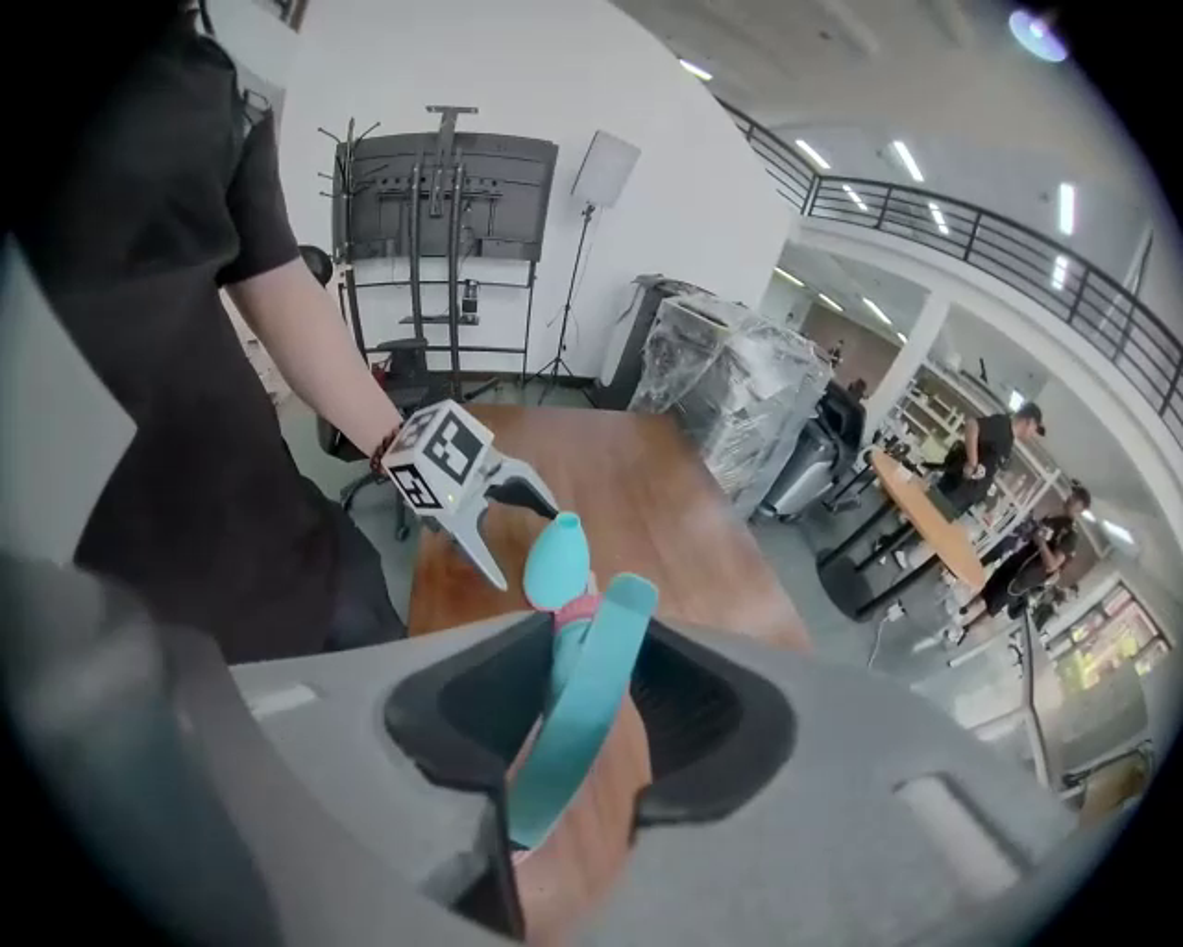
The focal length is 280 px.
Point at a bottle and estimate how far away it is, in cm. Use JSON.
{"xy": [553, 563], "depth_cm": 28.6}
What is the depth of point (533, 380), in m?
1.991
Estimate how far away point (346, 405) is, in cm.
22.0
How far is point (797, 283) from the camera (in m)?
3.199
